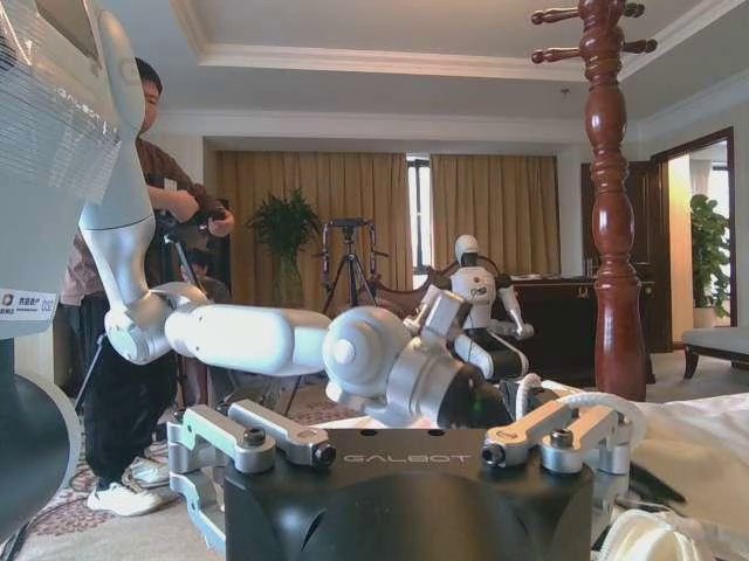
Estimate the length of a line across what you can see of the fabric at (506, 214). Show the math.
Physical size ~ 151.8 cm
Edge pixels: (434, 214), (557, 214)
Size in the image = 557 - 434 = 123 px
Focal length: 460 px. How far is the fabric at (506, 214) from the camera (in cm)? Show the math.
Distance from the camera = focal length * physical size / size in the image = 460 * 151.8 / 123 = 567.7 cm
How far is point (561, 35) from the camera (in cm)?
343.1
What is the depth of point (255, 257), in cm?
497.1
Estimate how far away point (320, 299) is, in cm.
489.9
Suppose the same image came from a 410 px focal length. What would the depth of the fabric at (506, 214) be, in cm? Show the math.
Distance from the camera = focal length * physical size / size in the image = 410 * 151.8 / 123 = 506.0 cm
